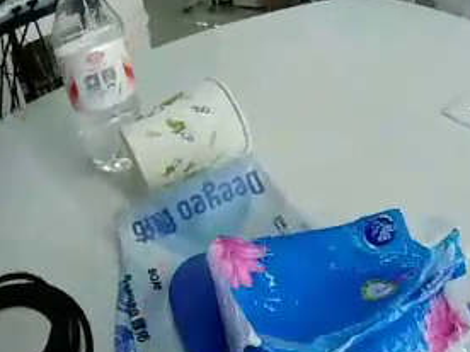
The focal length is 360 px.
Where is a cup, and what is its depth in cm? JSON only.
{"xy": [194, 131], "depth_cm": 24.4}
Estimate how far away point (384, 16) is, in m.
0.656
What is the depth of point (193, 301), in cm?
18.4
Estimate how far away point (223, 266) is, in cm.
14.7
